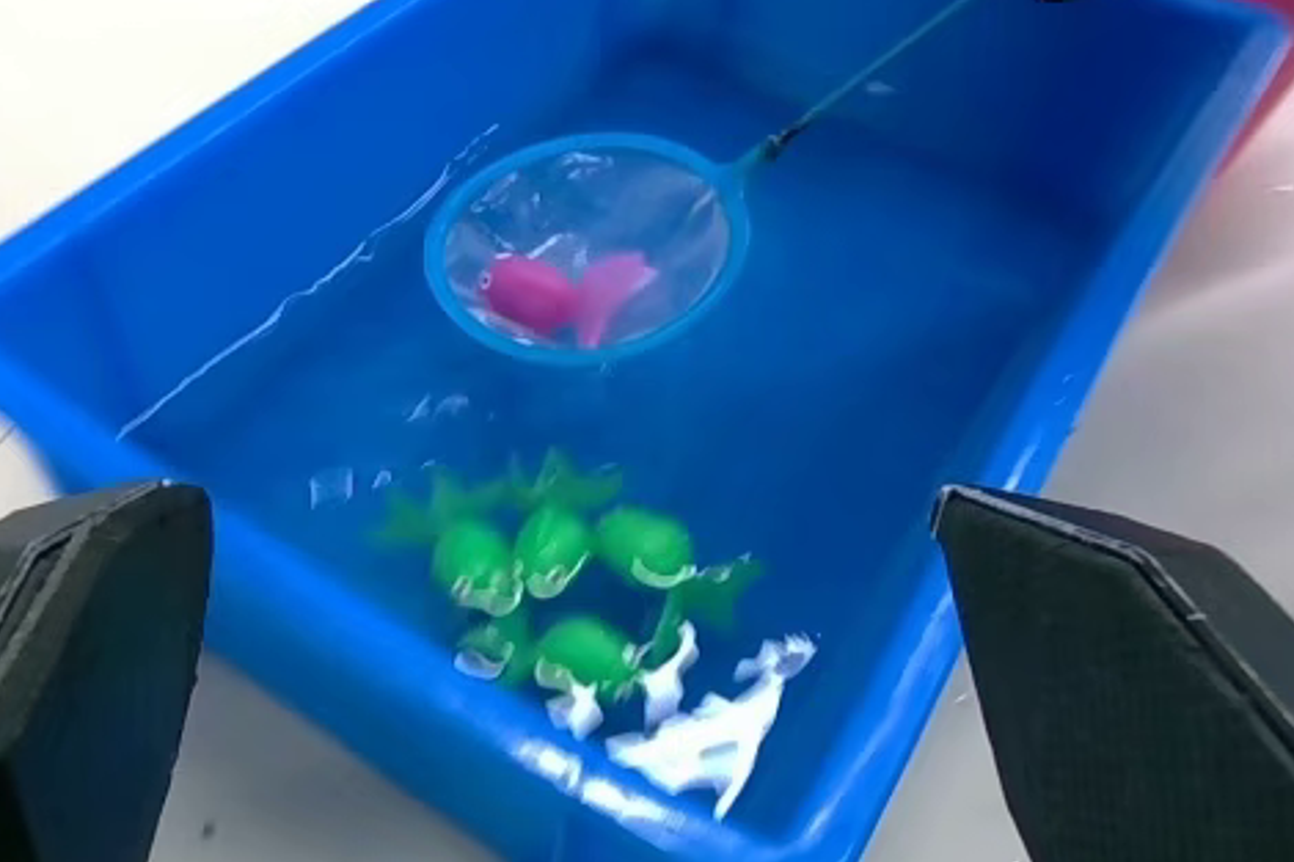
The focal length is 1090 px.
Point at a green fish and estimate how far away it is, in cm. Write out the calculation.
Position in the image: (552, 549)
Opposite edges: (521, 531), (576, 572)
Span in pixels = sqrt((576 - 521)^2 + (572 - 531)^2) = 69 px
Physical span: about 1.5 cm
Distance from the camera = focal length * physical span / span in pixels = 1090 * 1.5 / 69 = 23.7 cm
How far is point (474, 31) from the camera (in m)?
0.294
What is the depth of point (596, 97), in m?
0.357
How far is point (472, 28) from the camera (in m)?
0.293
